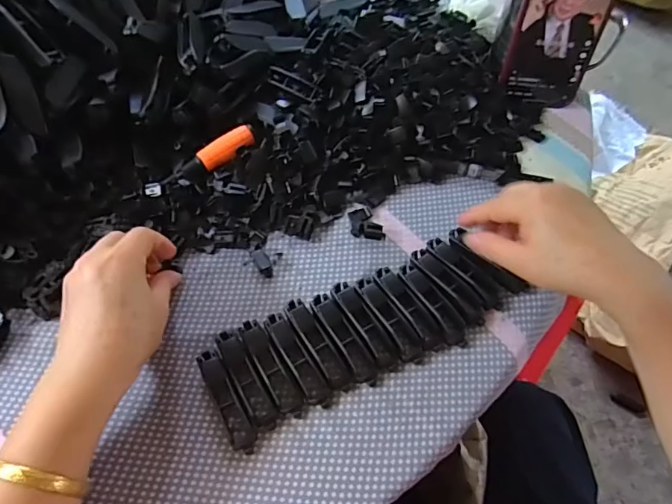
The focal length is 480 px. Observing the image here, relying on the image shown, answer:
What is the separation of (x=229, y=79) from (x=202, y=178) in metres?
0.099

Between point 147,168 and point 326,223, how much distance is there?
0.543ft

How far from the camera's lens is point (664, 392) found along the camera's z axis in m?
0.314

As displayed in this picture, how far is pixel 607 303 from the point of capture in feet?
0.959

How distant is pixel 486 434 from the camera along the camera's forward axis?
57.4 cm

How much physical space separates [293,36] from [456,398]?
0.411 meters

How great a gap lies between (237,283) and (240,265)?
0.053ft

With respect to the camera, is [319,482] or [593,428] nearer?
[319,482]

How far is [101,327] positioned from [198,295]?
0.093 metres

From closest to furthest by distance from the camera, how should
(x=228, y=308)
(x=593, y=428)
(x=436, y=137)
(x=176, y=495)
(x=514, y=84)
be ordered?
(x=176, y=495) → (x=228, y=308) → (x=436, y=137) → (x=514, y=84) → (x=593, y=428)

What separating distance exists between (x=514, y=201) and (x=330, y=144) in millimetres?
173

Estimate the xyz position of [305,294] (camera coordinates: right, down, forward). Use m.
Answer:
(-0.023, 0.034, 0.377)

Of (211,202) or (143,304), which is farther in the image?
(211,202)

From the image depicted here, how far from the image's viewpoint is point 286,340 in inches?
13.49

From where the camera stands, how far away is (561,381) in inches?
45.33

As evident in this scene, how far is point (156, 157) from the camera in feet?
1.427

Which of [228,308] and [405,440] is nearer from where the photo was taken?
[405,440]

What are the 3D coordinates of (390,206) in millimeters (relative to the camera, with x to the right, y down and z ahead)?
(48, -40, 425)

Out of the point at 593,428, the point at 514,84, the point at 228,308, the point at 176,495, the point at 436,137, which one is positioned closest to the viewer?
the point at 176,495

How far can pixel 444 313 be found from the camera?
362mm

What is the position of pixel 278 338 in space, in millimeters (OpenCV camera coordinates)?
(-41, 63, 343)

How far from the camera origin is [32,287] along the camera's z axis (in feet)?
1.218

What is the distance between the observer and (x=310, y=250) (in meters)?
0.404
